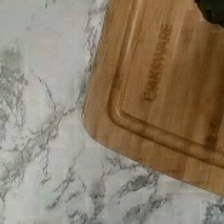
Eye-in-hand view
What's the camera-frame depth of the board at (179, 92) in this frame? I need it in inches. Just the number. 10
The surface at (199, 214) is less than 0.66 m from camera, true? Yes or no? yes
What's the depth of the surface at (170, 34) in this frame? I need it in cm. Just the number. 27
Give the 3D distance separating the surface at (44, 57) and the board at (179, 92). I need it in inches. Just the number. 4
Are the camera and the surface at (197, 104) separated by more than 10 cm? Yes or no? yes
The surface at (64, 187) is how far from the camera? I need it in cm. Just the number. 30
